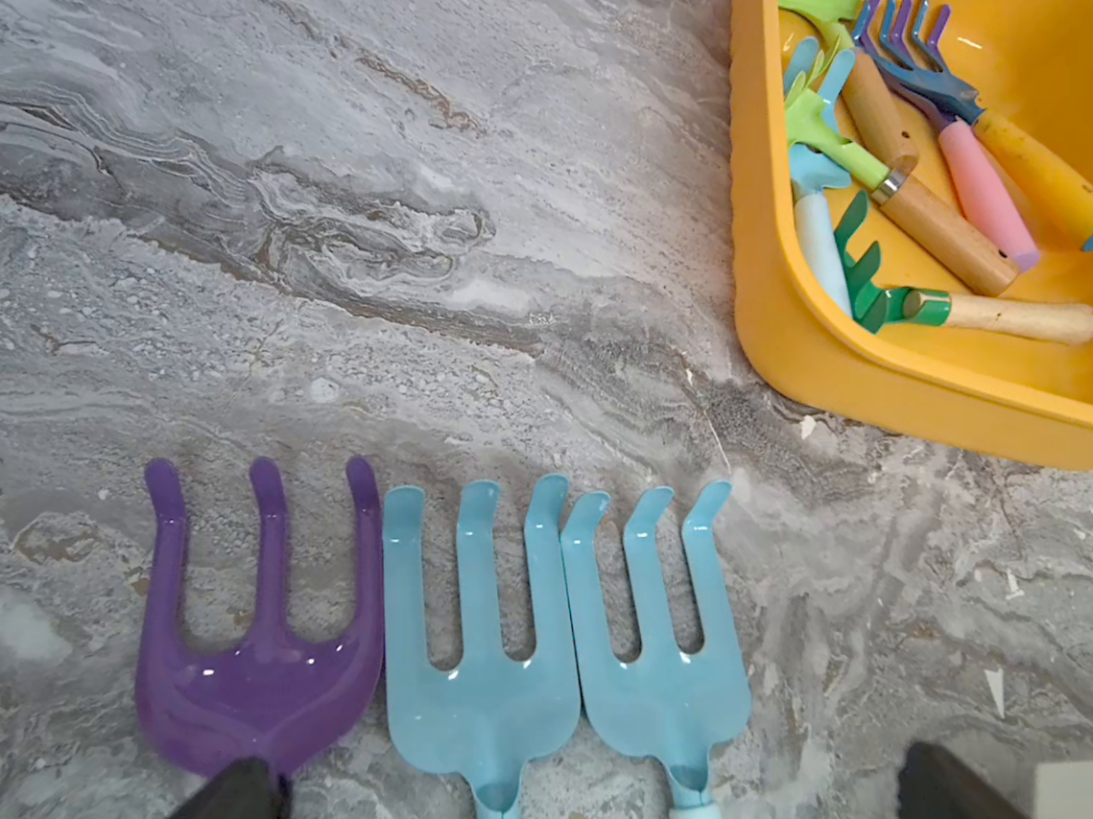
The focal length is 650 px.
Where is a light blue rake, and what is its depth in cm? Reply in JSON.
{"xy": [663, 703], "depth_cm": 23.0}
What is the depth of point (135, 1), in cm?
29.5
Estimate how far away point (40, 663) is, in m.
0.191
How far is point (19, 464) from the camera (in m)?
0.207
